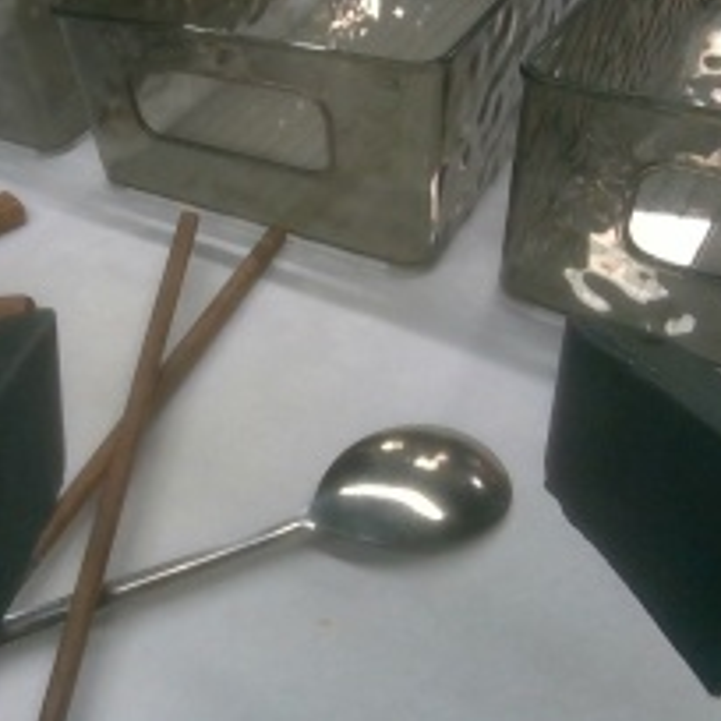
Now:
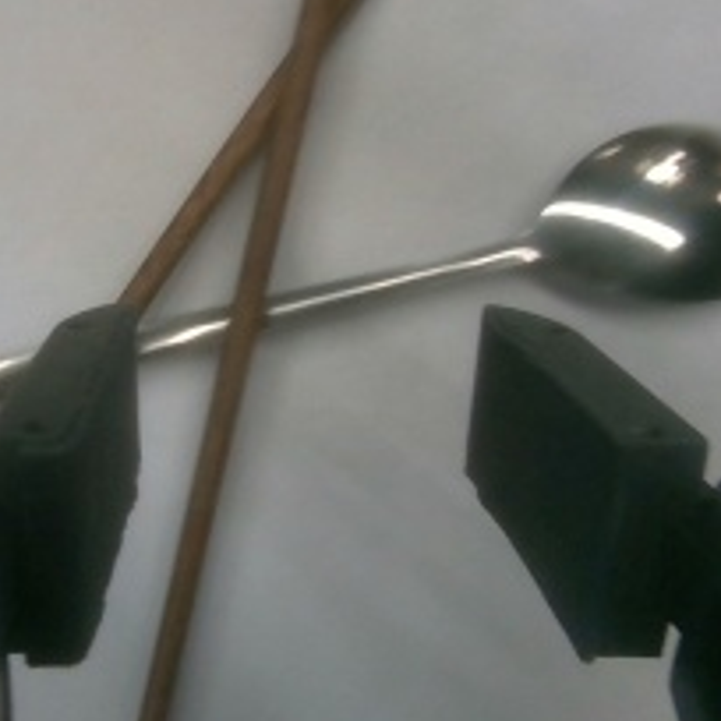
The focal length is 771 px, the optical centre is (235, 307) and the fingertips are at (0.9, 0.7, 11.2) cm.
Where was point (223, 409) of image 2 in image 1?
[65, 669]
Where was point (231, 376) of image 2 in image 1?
[73, 640]
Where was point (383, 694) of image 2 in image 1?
out of view
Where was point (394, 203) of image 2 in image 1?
[207, 503]
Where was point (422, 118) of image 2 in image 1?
[226, 444]
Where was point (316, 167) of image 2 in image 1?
[147, 486]
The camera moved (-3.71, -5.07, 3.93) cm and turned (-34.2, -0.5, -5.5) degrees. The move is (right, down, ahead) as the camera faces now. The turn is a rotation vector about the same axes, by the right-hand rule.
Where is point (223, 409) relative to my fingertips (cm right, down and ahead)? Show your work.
Same point in image 1: (65, 669)
Lens distortion: small
With the camera's turn undone = (65, 669) rotated by (34.2, 0.5, 5.5) degrees = (76, 169)
Shift in y = 169 - 409 = -240 px
Pixels from centre = 169 - 307 = -138 px
Depth = (focal length * move down - pixels from centre * move ahead) / shift = (771 * (-5.07) - (-138) * 3.93) / (-240) = (-3908.97 - (-542.34)) / (-240) = -3366.63 / (-240) = 14.0 cm
Right of the camera = (x - centre x) * depth / focal length = (223 - 235) * 14.0 / 771 = -0.2 cm
Down from the camera = (y - centre y) * depth / focal length = (409 - 307) * 14.0 / 771 = 1.9 cm
Offset = (right, down, depth) - fingertips = (-0.2, 1.9, 14.0) - (0.9, 0.7, 11.2) = (-1.1, 1.2, 2.8) cm
If I closed now, would that point be between the fingertips? no
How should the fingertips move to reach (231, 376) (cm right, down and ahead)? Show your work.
Same point in image 1: (73, 640)
Lens distortion: small
With the camera's turn undone = (73, 640) rotated by (34.2, 0.5, 5.5) degrees = (82, 144)
Shift in y = 144 - 376 = -232 px
Pixels from centre = 144 - 307 = -163 px
Depth = (focal length * move down - pixels from centre * move ahead) / shift = (771 * (-5.07) - (-163) * 3.93) / (-232) = (-3908.97 - (-640.59)) / (-232) = -3268.38 / (-232) = 14.1 cm
Right of the camera = (x - centre x) * depth / focal length = (231 - 235) * 14.1 / 771 = -0.1 cm
Down from the camera = (y - centre y) * depth / focal length = (376 - 307) * 14.1 / 771 = 1.3 cm
Offset = (right, down, depth) - fingertips = (-0.1, 1.3, 14.1) - (0.9, 0.7, 11.2) = (-1.0, 0.6, 2.9) cm
If I closed now, would that point be between the fingertips? no
